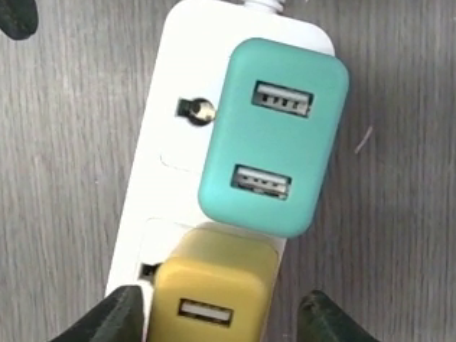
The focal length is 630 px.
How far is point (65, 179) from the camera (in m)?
0.212
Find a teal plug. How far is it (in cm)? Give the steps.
Position in the image: (285, 81)
Edge pixels: (250, 228), (295, 48)
Apparent size = sqrt((295 - 250)**2 + (228 - 48)**2) = 186 px
Physical size ~ 3.8 cm
Distance from the camera = focal length * physical size / apparent size = 630 * 3.8 / 186 = 12.9 cm
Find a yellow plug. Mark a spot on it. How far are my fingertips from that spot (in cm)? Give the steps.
Where the fingertips would meet: pixel (216, 302), depth ~ 14.9 cm
Yellow plug: pixel (212, 283), depth ~ 13.1 cm
Forward = object depth - fingertip depth = 13.1 - 14.9 = -1.8 cm
Right of the fingertips ~ 0.0 cm
Down from the fingertips ~ -0.6 cm
Total distance = sqrt(forward**2 + right**2 + down**2) = sqrt((-1.8)**2 + 0.0**2 + (-0.6)**2) = 1.9 cm
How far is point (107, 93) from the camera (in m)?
0.206
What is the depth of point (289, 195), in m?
0.131
